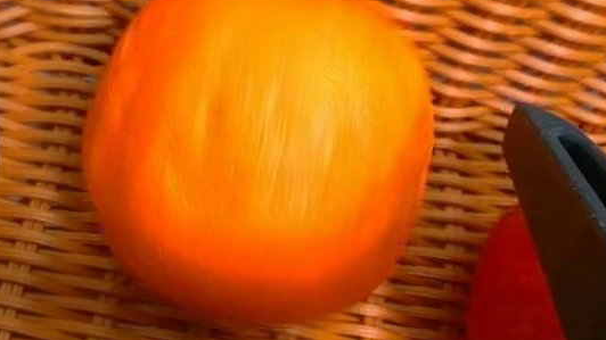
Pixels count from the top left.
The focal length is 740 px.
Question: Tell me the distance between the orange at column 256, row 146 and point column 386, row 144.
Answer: 26 millimetres

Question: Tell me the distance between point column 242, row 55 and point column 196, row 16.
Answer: 14 millimetres

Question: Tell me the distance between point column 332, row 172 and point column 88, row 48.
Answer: 100 millimetres

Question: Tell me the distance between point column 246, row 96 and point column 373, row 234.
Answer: 37 millimetres

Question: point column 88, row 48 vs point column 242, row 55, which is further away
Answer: point column 88, row 48

